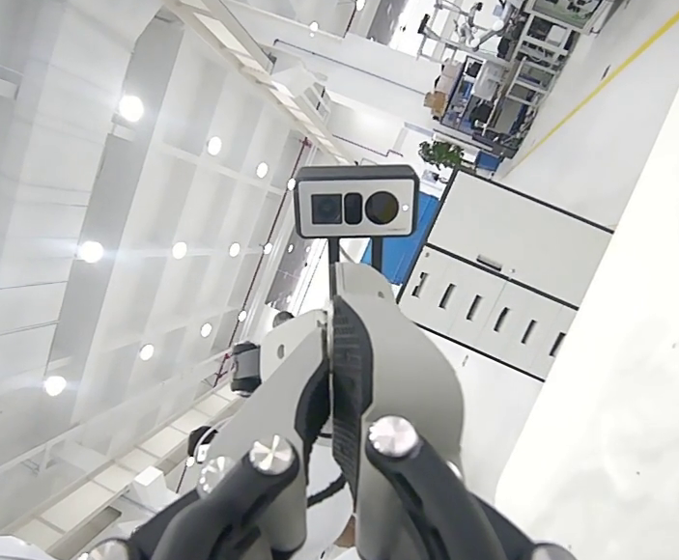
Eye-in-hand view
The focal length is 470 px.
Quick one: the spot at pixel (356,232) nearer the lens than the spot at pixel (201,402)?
Yes.

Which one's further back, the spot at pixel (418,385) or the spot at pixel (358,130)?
The spot at pixel (358,130).

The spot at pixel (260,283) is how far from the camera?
6.49 m.

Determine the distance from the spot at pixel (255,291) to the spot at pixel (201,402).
1.75 m.

